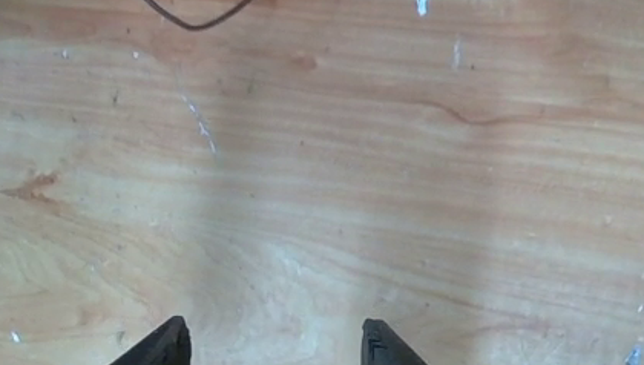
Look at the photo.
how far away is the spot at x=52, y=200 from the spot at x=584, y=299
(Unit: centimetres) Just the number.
18.9
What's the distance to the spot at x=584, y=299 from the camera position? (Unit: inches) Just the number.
8.0
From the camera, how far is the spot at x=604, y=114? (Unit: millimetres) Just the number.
210
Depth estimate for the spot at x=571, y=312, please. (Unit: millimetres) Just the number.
204
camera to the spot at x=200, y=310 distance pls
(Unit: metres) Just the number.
0.227
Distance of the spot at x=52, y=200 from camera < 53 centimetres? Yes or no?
yes
